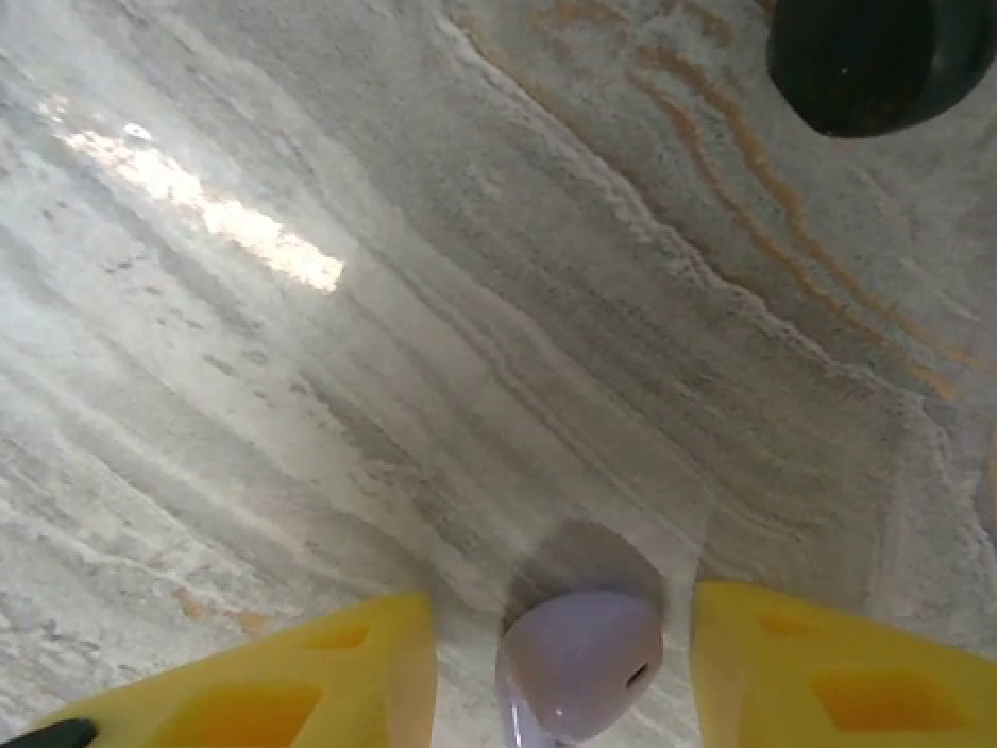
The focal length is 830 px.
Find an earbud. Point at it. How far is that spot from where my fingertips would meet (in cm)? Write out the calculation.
Where the fingertips would meet: pixel (562, 625), depth ≈ 9.3 cm
Earbud: pixel (581, 655), depth ≈ 8.6 cm
Ahead = object depth - fingertip depth = 8.6 - 9.3 = -0.7 cm
Right of the fingertips ≈ 0.2 cm
Down from the fingertips ≈ 0.0 cm
Total distance = sqrt(ahead^2 + right^2 + down^2) = sqrt((-0.7)^2 + 0.2^2 + 0.0^2) = 0.7 cm
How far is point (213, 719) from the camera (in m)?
0.070
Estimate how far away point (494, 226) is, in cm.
7.6
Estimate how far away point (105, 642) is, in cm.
10.3
